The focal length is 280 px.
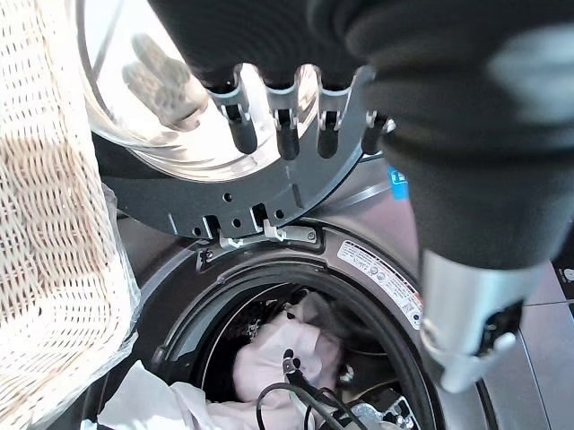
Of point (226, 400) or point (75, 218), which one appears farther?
point (226, 400)

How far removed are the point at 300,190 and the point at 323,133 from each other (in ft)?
0.471

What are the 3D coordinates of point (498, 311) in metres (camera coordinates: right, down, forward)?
(0.051, 0.020, 0.070)

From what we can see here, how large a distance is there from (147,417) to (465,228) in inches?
15.99

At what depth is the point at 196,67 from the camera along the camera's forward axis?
87mm

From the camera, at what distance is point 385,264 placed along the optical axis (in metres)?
0.320

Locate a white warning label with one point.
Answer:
(380, 279)

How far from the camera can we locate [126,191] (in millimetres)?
367

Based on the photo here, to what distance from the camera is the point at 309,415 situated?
1.221 ft

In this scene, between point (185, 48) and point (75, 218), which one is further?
point (75, 218)

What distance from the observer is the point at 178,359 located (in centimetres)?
40.4

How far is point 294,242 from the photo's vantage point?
0.357 metres

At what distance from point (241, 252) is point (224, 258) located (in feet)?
0.084

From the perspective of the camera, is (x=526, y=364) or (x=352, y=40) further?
(x=526, y=364)

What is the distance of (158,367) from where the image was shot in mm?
382

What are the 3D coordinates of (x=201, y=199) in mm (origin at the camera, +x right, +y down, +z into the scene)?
(-113, -38, 345)

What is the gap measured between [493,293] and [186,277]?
0.377m

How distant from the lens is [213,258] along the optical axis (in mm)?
381
